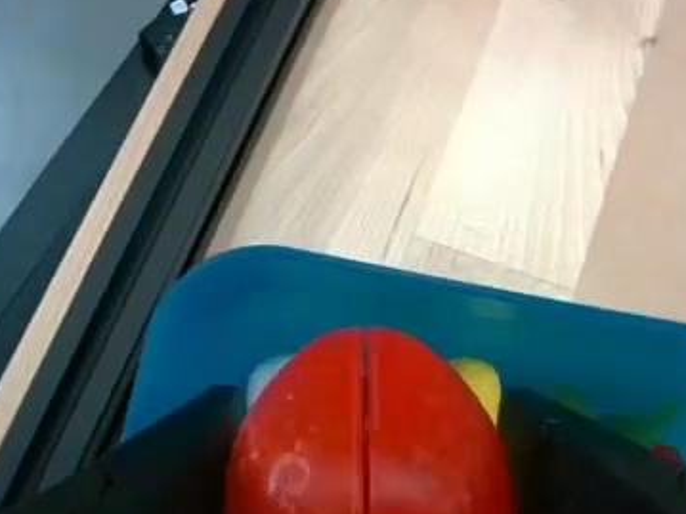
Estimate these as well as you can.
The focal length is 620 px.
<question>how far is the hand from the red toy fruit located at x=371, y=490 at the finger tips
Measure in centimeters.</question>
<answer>2.8 cm</answer>
